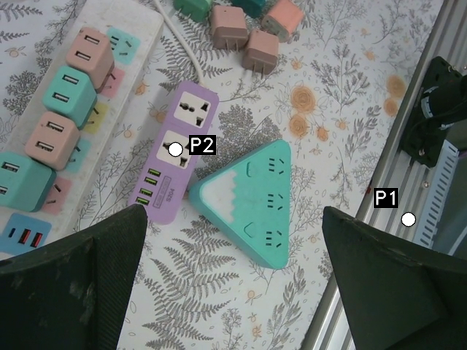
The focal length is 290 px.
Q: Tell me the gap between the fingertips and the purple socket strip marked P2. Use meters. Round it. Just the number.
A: 0.18
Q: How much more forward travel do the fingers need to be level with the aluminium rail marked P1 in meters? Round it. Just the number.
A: 0.15
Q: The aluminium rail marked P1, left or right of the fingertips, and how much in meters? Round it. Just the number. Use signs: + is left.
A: -0.27
